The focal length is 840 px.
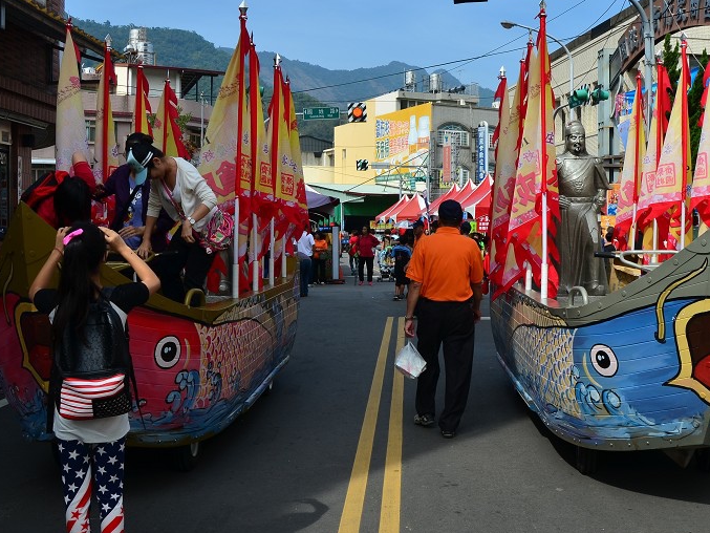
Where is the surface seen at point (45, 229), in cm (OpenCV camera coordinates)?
(-170, -21, 474)

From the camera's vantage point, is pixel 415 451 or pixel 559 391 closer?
pixel 559 391

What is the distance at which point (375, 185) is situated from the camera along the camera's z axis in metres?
62.2

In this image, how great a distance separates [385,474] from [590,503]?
1.49 metres

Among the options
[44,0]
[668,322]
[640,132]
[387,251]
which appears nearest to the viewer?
[668,322]

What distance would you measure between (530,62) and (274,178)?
2667 millimetres

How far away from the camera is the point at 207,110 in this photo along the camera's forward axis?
47.3m

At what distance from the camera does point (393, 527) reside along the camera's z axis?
4.95 metres

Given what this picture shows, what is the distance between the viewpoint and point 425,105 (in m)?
65.8

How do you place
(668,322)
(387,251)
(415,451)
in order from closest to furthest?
(668,322) → (415,451) → (387,251)

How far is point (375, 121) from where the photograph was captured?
69.7 meters

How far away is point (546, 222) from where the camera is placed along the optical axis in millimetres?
7387

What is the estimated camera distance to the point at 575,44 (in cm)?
4452

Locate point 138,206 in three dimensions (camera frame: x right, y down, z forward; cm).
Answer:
(-172, -48, 684)

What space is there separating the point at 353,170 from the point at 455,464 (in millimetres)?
65401

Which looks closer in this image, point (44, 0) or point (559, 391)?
point (559, 391)

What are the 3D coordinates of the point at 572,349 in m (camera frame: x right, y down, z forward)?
(1.41, 0.54, 5.39)

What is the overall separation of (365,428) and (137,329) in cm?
299

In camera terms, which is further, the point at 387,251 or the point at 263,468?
the point at 387,251

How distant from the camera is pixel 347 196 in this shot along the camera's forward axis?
1734 inches

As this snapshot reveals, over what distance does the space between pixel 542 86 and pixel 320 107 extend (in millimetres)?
30178

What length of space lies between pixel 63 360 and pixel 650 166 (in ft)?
26.4

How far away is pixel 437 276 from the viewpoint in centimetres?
729
